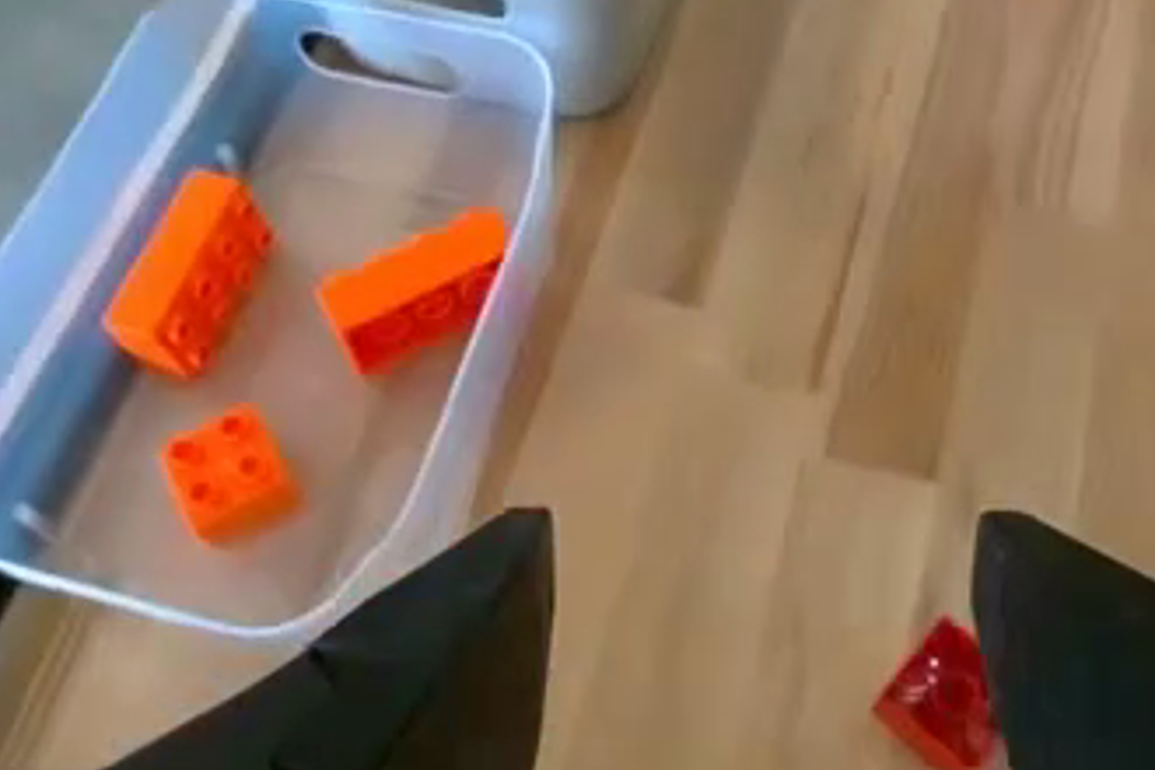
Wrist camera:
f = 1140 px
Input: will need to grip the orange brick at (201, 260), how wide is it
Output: around 36 millimeters
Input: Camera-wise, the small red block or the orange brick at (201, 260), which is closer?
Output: the small red block
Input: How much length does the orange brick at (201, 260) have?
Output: around 67 millimeters
